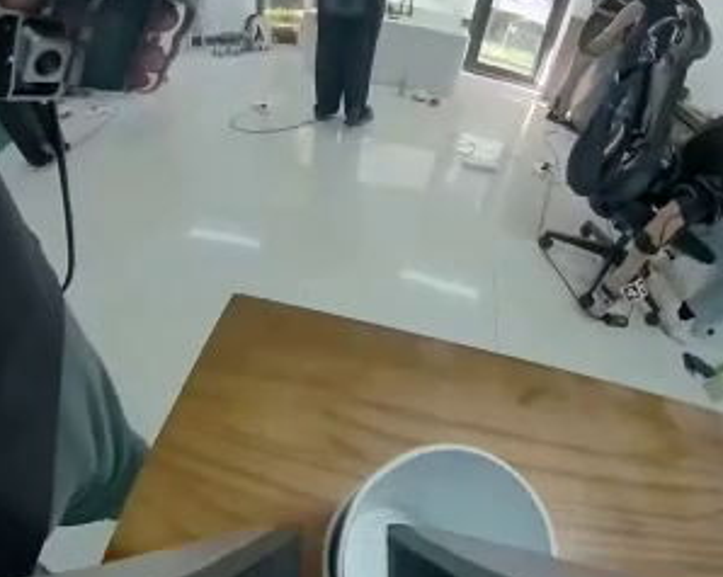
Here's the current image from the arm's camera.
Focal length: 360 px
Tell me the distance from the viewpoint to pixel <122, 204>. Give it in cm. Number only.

164.2

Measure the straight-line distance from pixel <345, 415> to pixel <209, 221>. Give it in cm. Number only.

155.6

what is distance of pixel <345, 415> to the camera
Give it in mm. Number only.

253

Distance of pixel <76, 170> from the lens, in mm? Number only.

1860

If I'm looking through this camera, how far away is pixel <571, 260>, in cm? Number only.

168.7

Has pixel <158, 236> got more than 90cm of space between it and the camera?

yep

